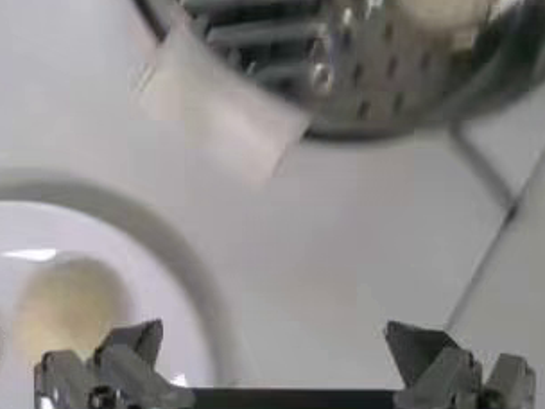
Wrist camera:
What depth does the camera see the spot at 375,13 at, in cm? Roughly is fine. Roughly 38 cm.
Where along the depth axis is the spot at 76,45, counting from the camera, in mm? 457 mm from the camera.
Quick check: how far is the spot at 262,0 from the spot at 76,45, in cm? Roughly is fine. Roughly 18 cm in a straight line.
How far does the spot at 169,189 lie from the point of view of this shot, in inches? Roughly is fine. It's roughly 19 in from the lens.
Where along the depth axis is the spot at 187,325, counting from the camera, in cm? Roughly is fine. Its depth is about 47 cm.
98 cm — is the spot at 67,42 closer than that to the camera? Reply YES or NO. YES.
